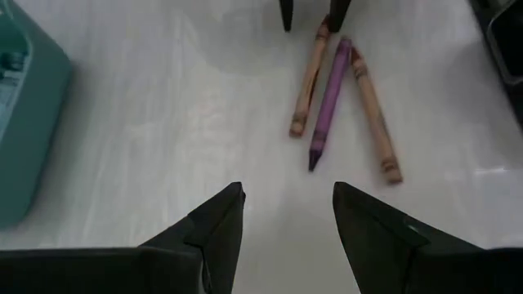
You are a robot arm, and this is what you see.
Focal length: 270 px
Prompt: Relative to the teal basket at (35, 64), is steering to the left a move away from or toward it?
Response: toward

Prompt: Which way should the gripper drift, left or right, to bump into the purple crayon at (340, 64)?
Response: right

